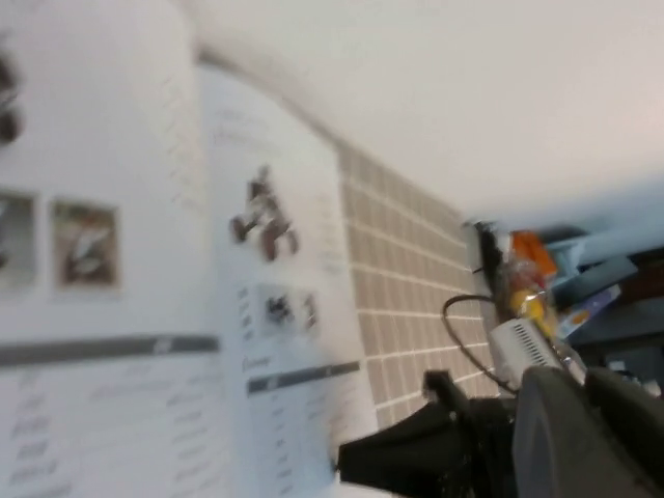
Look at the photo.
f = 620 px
distance from camera to the book near (135, 258)? About 24.3 cm
Report the depth value at pixel (527, 419). About 10.6 cm
Along the viewing direction, how far away is pixel (192, 204)? About 28.9 cm
Camera-to-pixel (57, 128) range? About 22.1 cm
Pixel (114, 194) is how far from the camera? About 23.9 cm
Camera distance of pixel (88, 402)? About 20.9 cm
what depth is pixel (85, 448) at About 20.5 cm
